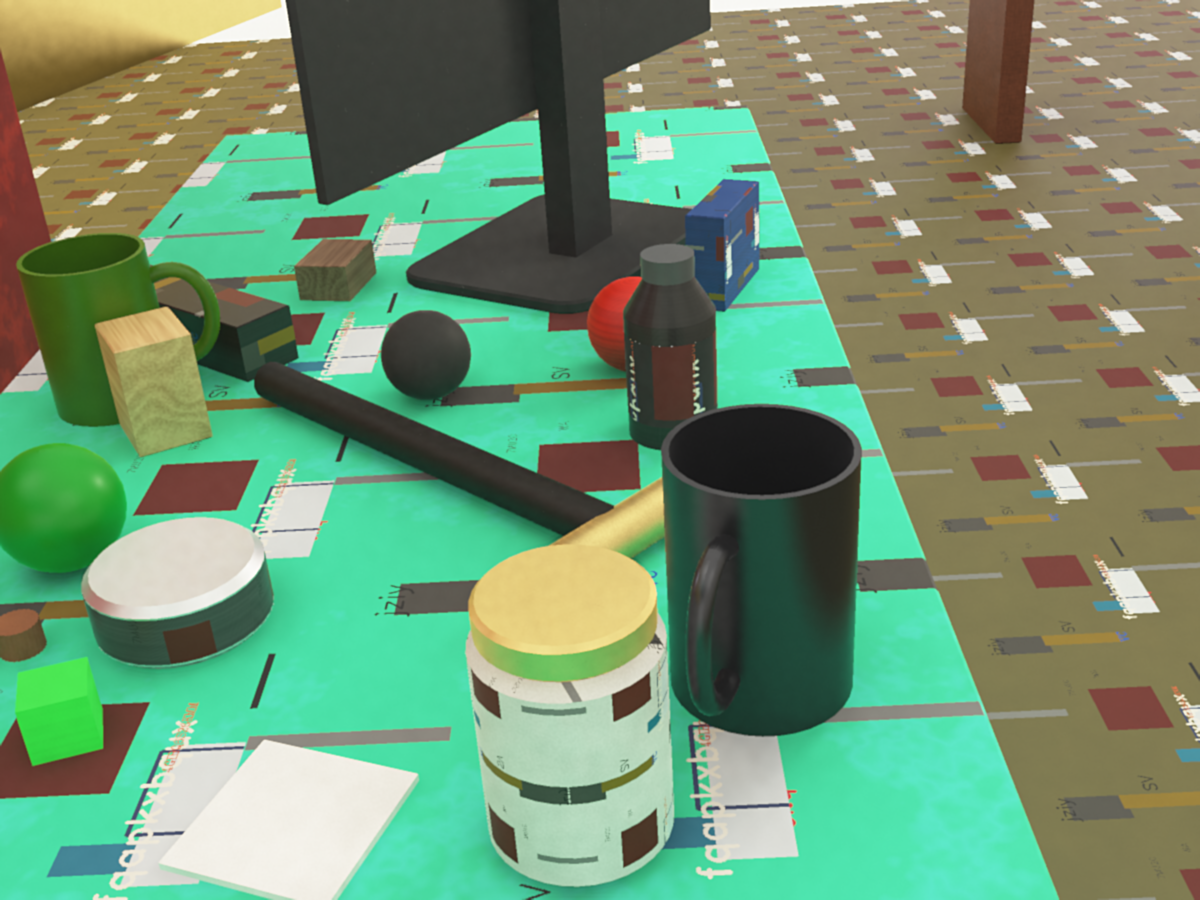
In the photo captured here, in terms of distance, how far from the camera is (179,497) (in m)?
0.769

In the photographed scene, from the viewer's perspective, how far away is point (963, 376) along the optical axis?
88.19 inches

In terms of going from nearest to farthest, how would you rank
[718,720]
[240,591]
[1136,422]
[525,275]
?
1. [718,720]
2. [240,591]
3. [525,275]
4. [1136,422]

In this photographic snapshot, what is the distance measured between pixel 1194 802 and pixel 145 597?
1.135m

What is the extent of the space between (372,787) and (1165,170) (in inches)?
119.06

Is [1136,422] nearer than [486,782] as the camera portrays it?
No

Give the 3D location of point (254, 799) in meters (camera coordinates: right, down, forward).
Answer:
(-0.138, 0.140, 0.542)

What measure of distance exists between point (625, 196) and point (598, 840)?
31.81 inches

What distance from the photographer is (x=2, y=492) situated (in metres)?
0.671

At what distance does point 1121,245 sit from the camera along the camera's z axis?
2.718m

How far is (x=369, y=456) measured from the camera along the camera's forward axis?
799 mm

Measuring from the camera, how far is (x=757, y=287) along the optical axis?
99.6 cm

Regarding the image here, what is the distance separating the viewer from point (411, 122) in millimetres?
882

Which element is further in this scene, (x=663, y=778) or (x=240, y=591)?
(x=240, y=591)

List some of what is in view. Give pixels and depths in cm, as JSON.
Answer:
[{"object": "tile", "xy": [291, 824], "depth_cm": 52.8}]

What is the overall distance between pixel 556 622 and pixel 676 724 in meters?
0.139

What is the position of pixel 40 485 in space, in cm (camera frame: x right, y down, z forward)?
(-27.6, 1.7, 66.8)

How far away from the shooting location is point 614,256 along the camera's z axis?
1041 mm
